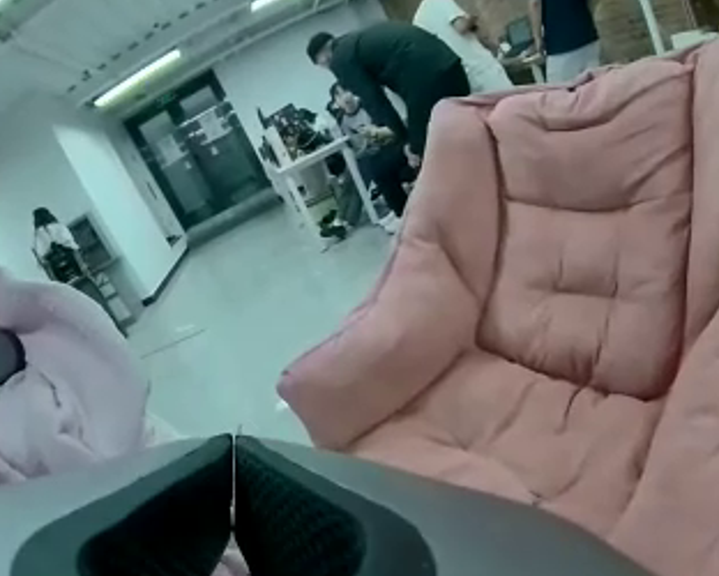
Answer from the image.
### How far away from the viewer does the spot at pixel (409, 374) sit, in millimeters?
The depth is 604 millimeters.

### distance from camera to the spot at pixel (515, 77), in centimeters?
294.0 centimeters or so.

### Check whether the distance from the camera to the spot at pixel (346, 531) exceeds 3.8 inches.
no

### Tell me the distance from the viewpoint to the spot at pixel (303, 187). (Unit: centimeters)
I'd estimate 344.6 centimeters.

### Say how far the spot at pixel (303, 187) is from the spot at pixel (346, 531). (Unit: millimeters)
Close to 3585 millimeters.

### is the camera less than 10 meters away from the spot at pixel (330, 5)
yes

